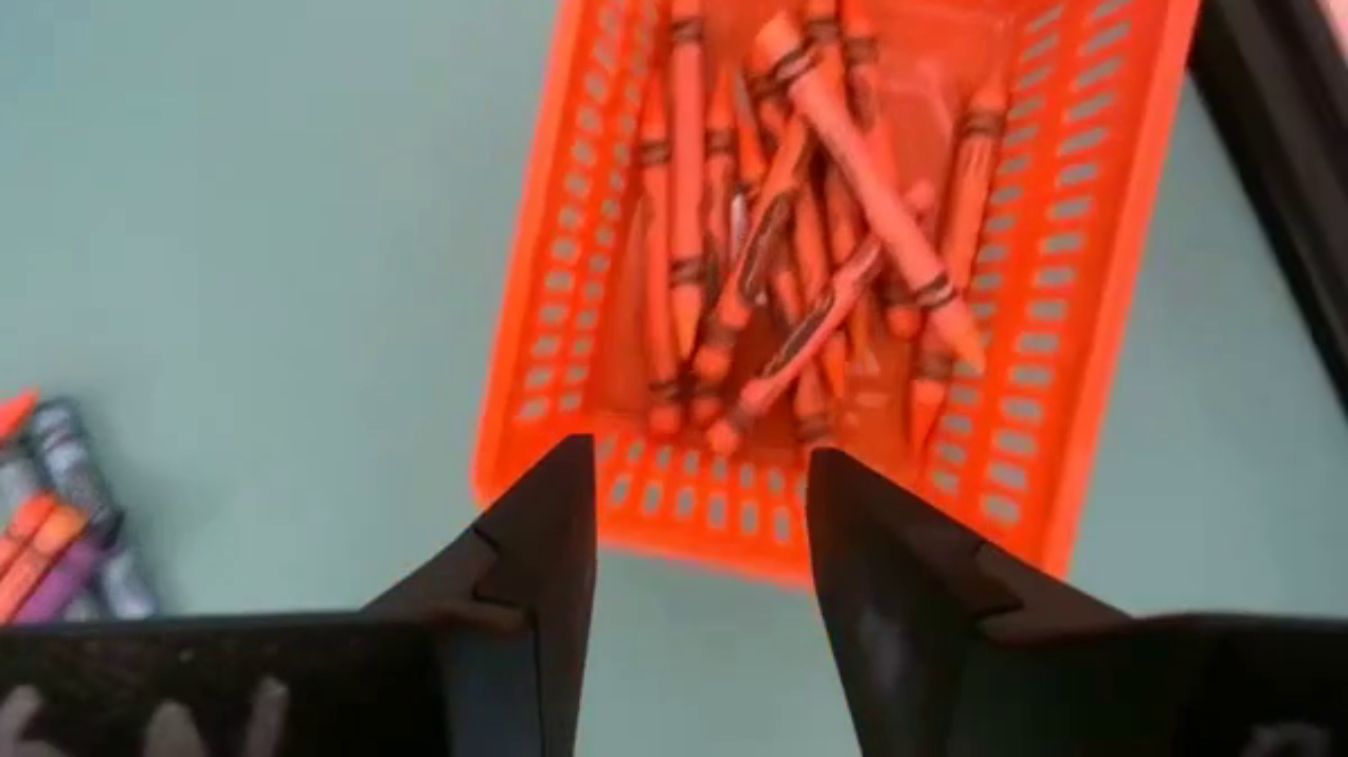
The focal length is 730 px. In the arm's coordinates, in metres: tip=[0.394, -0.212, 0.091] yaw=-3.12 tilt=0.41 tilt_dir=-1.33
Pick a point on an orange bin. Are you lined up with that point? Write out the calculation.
Orange bin: at (1079, 398)
Spot straight below the gripper: (709, 443)
Error right in the picture ≈ 0.068 m
Error up in the picture ≈ 0.012 m
Picture right, in the arm's axes = (cos(yaw), sin(yaw)) = (cos(-3.12), sin(-3.12)) = (-1.000, -0.022)
Picture up, in the arm's axes = (-sin(yaw), cos(yaw)) = (0.022, -1.000)
Move = error right · picture right + error up · picture up = 0.068 · (-1.000, -0.022) + 0.012 · (0.022, -1.000) = (-0.068, -0.013) m
New position = tip + move = (0.394, -0.212) + (-0.068, -0.013) = (0.326, -0.225) m
Distance to move = √((-0.068)² + (-0.013)²) = 0.069 m
Lined up (within 0.02 m)? 0.069 ≥ 0.02, so no
